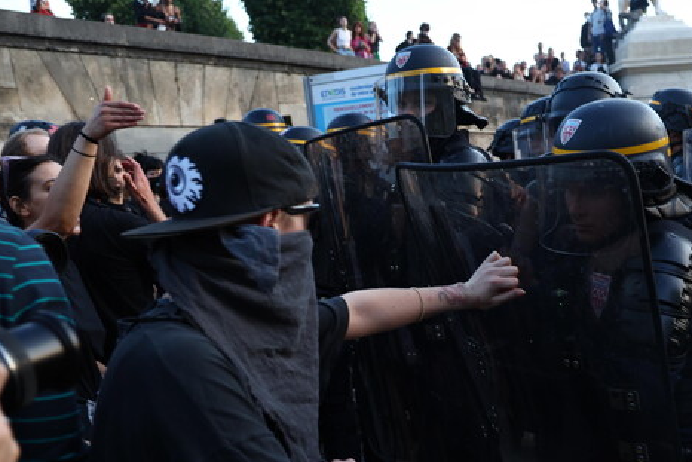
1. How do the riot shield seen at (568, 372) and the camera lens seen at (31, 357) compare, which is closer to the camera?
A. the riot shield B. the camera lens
B
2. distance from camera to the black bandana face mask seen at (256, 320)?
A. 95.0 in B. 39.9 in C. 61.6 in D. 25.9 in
C
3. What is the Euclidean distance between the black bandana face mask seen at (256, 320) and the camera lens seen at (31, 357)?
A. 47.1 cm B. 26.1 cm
A
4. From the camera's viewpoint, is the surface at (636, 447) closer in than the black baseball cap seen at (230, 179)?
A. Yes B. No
B
